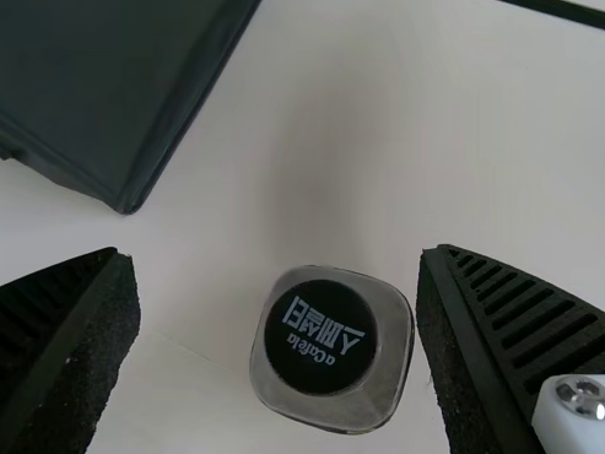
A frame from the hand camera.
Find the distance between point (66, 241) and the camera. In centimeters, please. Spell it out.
thirty-six centimetres

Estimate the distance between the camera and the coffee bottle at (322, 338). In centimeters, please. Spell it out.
fifteen centimetres

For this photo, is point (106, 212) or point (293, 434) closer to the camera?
point (293, 434)

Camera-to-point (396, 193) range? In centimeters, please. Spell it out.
thirty-four centimetres

